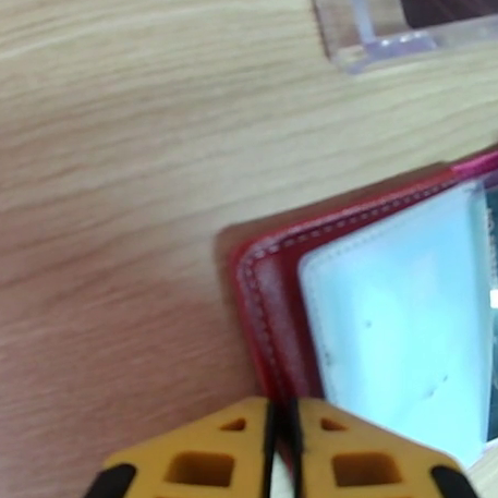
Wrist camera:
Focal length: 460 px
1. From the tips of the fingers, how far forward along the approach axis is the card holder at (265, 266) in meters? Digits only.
0.013
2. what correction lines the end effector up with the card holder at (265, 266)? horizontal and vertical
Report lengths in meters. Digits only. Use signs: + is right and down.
(-0.004, -0.031)
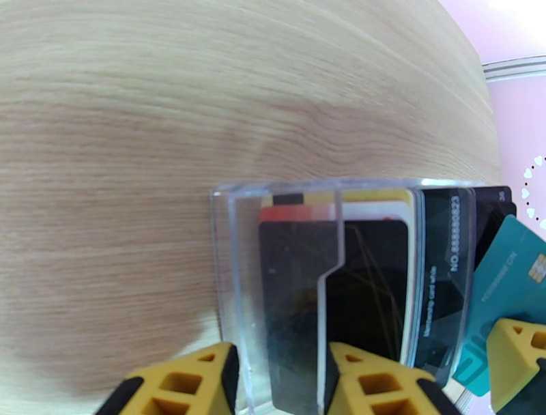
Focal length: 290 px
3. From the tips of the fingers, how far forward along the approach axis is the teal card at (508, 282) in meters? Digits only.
0.006
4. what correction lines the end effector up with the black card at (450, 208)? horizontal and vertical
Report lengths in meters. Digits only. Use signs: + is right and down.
(0.059, -0.046)
